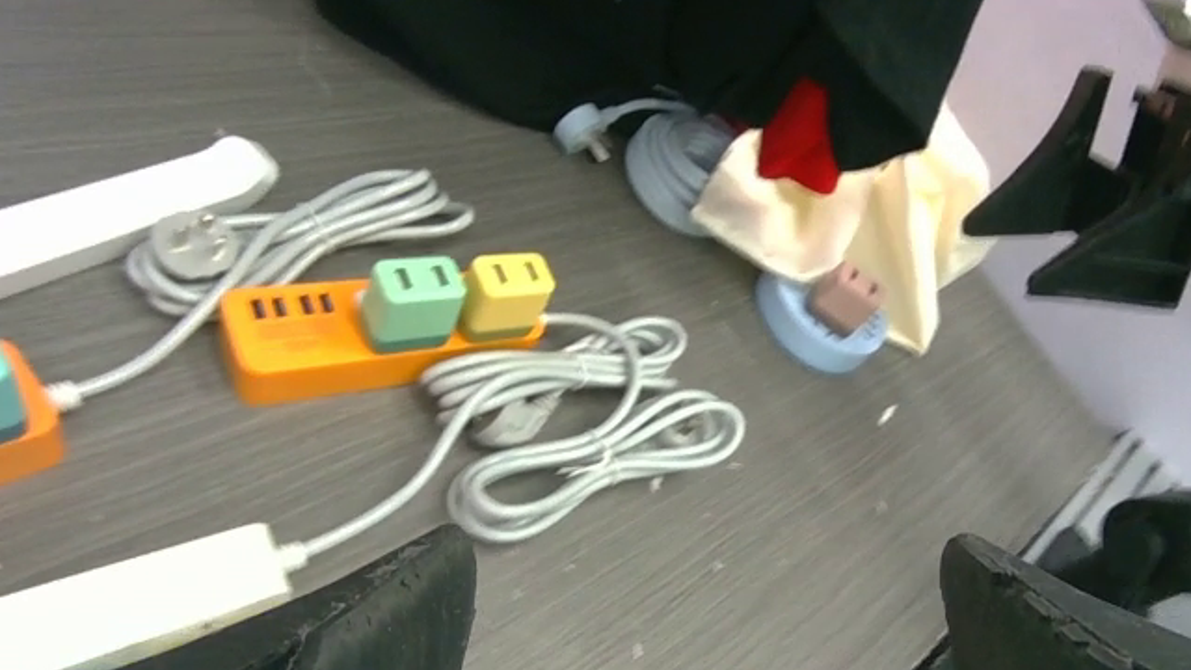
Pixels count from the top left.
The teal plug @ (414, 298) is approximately five centimetres in width.
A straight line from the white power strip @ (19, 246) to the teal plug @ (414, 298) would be seventeen centimetres long.
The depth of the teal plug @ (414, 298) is thirty-seven centimetres.
